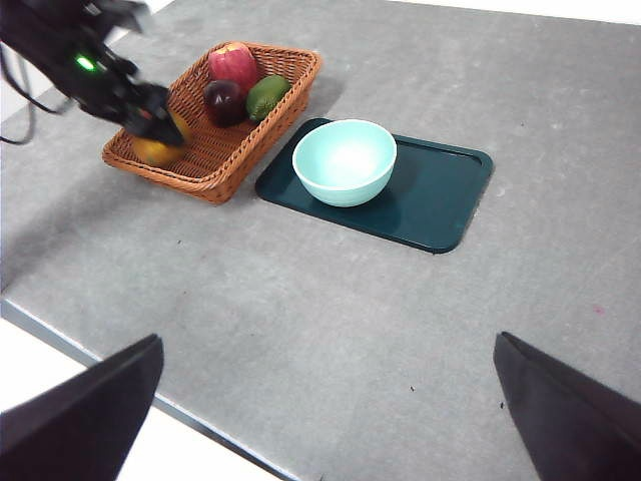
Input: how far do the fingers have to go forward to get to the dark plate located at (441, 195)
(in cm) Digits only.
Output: 41.1
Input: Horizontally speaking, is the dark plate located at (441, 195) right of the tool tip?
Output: yes
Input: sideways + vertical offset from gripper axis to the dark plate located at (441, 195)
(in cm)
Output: 13.3 right and 7.3 down
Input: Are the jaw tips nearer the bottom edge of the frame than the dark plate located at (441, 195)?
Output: yes
